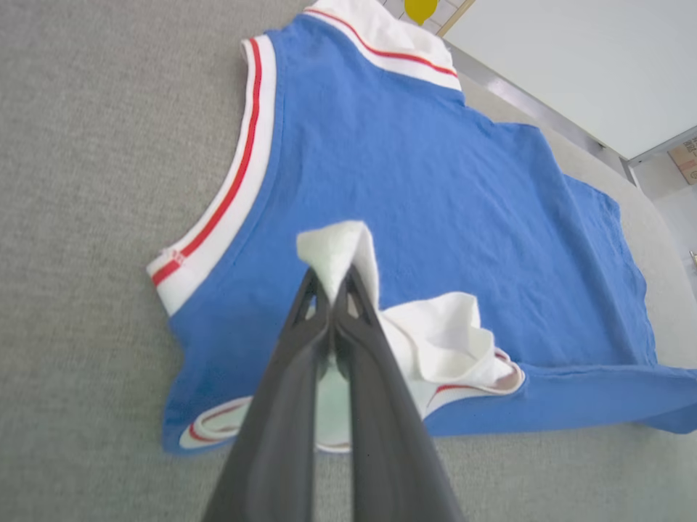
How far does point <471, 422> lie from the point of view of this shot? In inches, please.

It's about 8.8 inches away.

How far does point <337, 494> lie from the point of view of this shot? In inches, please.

It's about 6.8 inches away.

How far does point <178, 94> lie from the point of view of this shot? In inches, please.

It's about 7.1 inches away.

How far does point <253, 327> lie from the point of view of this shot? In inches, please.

It's about 6.5 inches away.

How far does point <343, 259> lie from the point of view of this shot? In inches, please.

It's about 3.5 inches away.

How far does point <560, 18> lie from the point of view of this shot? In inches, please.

It's about 38.4 inches away.

